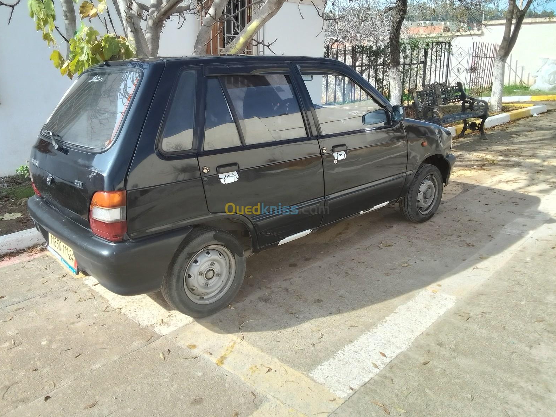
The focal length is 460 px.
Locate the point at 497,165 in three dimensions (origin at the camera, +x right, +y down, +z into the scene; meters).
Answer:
(3.79, -0.74, 8.00)

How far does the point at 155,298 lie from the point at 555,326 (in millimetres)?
3005

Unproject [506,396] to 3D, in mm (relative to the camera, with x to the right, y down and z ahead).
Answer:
(1296, 1066, 2630)

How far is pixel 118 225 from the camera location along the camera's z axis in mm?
2841

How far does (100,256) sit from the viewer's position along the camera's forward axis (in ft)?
9.40

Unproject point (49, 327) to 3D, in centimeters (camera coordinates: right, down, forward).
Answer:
(-166, 86, 336)

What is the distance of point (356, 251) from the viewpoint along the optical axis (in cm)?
462

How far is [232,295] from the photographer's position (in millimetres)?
3583

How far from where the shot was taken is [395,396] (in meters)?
2.65

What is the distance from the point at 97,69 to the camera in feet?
11.5

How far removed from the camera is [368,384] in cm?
276

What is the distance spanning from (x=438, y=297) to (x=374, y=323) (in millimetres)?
683

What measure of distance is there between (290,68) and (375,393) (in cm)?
251

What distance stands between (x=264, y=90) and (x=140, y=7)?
2565 mm

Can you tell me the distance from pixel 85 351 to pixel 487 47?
18953 millimetres

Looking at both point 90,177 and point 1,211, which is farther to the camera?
point 1,211

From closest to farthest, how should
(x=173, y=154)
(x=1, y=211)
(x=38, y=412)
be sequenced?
(x=38, y=412)
(x=173, y=154)
(x=1, y=211)

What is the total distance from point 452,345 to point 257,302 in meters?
1.46

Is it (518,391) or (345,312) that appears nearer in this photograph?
(518,391)

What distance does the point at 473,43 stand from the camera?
17.9 metres

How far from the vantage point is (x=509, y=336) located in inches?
125

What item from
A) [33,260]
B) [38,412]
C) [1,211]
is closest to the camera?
[38,412]
